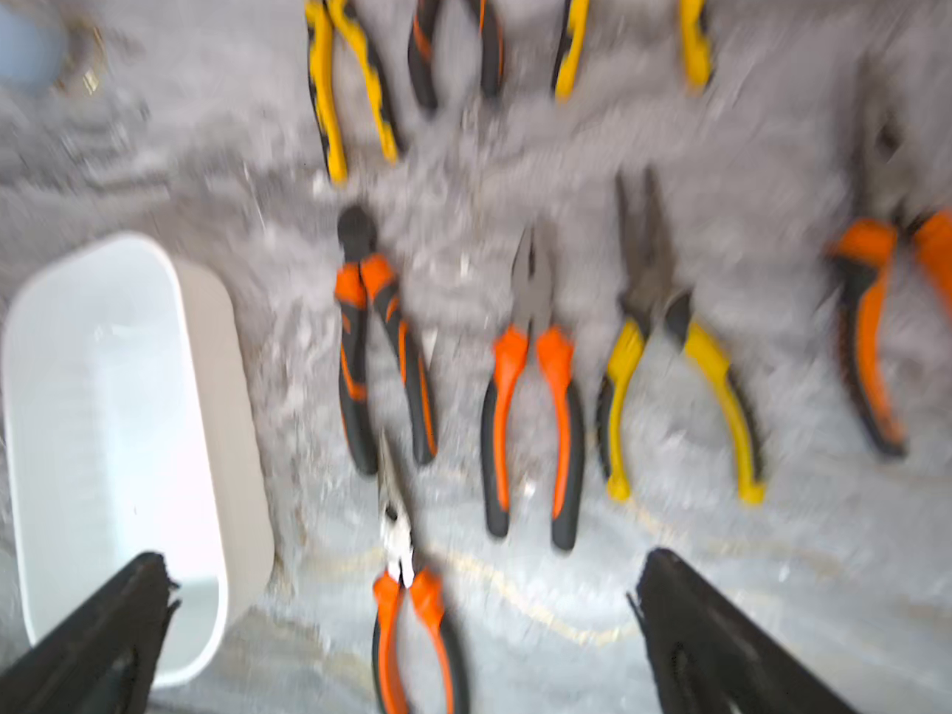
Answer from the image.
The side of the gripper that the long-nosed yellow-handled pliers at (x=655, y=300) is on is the right.
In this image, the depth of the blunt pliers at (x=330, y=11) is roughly 335 mm.
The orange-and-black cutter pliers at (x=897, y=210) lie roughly 264 mm from the fingertips.
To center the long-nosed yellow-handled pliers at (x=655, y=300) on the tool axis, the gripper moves 124 mm to the right and 26 mm down.
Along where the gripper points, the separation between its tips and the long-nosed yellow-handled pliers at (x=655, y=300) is 166 mm.
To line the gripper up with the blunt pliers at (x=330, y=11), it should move 57 mm to the left and 101 mm up.
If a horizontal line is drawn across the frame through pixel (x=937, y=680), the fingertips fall above it.
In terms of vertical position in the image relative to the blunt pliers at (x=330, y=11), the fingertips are further down.
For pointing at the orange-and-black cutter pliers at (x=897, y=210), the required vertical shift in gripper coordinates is up.
